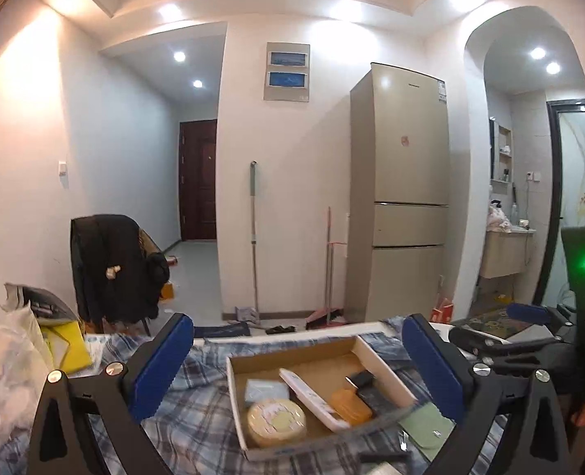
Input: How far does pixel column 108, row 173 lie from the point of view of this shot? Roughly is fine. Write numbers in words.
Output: one hundred ninety-seven centimetres
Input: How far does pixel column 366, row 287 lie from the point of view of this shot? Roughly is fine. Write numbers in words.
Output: one hundred forty-three centimetres
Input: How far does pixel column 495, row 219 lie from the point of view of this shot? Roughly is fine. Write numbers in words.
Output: one hundred forty-five centimetres
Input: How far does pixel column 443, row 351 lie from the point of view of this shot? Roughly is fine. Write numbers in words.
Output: seven centimetres
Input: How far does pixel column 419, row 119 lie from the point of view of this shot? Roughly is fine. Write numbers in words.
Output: one hundred twenty centimetres
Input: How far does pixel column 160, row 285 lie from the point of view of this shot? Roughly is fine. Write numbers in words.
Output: one hundred thirty-eight centimetres
